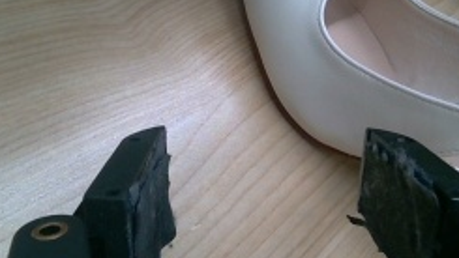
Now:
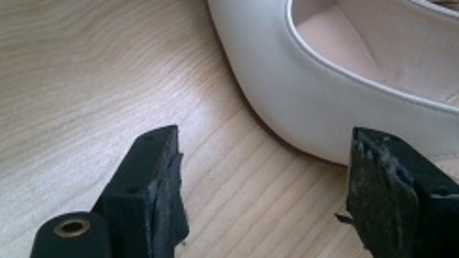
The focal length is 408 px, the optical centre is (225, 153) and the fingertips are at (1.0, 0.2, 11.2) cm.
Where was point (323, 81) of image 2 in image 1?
[349, 80]
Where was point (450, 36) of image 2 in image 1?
out of view
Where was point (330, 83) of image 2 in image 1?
[356, 82]
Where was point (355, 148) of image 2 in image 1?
[368, 149]
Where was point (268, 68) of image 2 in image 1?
[299, 65]
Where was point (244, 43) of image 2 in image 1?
[277, 41]
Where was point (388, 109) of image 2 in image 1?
[408, 108]
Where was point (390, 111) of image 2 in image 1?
[410, 110]
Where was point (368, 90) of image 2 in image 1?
[391, 90]
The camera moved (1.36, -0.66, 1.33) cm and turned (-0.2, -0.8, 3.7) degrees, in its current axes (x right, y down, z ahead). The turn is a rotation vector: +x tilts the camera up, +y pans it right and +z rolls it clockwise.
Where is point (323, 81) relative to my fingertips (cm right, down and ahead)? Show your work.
Match in image 1: (349, 80)
Lens distortion: small
Corrected for the turn = (349, 80) rotated by (0.2, 0.8, -3.7) degrees = (350, 70)
Shift in x = 350 - 323 = 27 px
Pixels from centre = 350 - 225 = 125 px
Depth = (focal length * move right - pixels from centre * move ahead) / shift = (408 * 1.36 - 125 * 1.33) / 27 = (554.88 - 166.25) / 27 = 388.63 / 27 = 14.4 cm
Right of the camera = (x - centre x) * depth / focal length = (323 - 225) * 14.4 / 408 = 3.5 cm
Down from the camera = (y - centre y) * depth / focal length = (81 - 153) * 14.4 / 408 = -2.5 cm
From the fingertips = (right, down, depth) - fingertips = (3.5, -2.5, 14.4) - (1.0, 0.2, 11.2) = (2.5, -2.7, 3.2) cm
Is that point where the fingertips would close? no
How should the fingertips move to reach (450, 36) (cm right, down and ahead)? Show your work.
Match in image 1: out of view, so can't triangulate
Depth: about 16.0 cm
Right of the camera = (x - centre x) * depth / focal length = (450 - 225) * 16.0 / 408 = 8.8 cm
Down from the camera = (y - centre y) * depth / focal length = (36 - 153) * 16.0 / 408 = -4.6 cm
From the fingertips = (right, down, depth) - fingertips = (8.8, -4.6, 16.0) - (1.0, 0.2, 11.2) = (7.8, -4.8, 4.8) cm
Is that point where the fingertips would close? no
